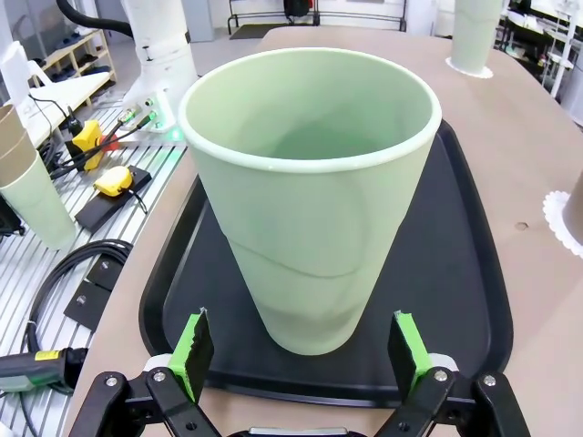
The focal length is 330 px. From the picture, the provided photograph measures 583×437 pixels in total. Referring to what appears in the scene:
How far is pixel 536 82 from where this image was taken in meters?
0.501

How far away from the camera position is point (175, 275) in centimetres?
24.4

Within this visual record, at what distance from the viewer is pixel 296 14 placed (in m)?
3.079

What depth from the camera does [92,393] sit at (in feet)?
0.255

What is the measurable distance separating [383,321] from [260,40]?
3.638 m

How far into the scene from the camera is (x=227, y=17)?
3.341 meters

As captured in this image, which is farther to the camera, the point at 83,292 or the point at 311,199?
the point at 83,292

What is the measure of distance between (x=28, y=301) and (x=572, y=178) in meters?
0.799

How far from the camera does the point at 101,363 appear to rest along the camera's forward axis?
0.197 metres

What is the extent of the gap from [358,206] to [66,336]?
1.479 feet

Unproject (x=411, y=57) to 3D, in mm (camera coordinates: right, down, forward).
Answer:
(218, -316, 526)

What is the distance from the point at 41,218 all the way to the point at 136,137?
0.280 metres

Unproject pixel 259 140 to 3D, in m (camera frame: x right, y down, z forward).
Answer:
(-0.016, -0.041, 0.148)

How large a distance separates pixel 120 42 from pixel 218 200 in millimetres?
5101

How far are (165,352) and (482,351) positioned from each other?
21.5 centimetres

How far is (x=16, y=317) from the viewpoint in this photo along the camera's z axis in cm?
37.2

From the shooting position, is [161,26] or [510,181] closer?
[510,181]

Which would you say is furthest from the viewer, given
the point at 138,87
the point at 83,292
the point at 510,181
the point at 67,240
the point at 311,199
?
the point at 138,87

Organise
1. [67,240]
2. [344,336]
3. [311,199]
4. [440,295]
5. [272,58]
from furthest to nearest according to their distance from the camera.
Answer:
[67,240], [440,295], [344,336], [272,58], [311,199]

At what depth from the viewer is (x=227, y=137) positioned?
13.2cm

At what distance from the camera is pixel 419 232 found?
0.854 feet

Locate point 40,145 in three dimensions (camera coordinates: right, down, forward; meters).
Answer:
(-0.605, -0.199, 0.603)

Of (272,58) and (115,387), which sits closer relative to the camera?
(115,387)
